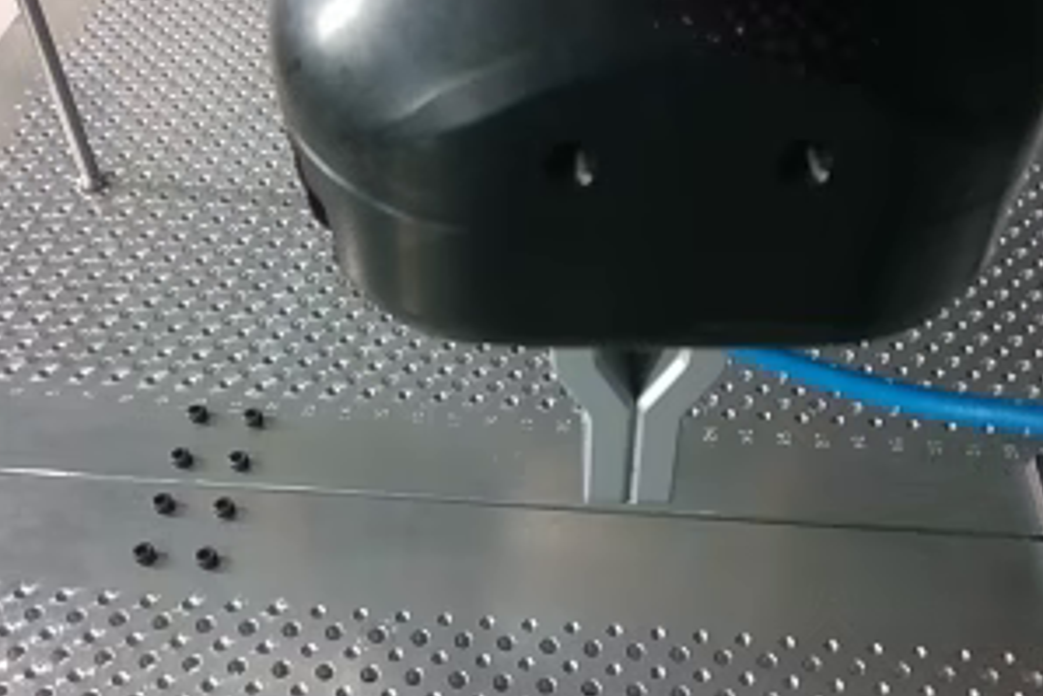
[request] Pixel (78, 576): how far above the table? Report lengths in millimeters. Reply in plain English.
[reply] Its height is 0 mm.
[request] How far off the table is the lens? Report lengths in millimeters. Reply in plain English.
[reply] The camera is at 439 mm.
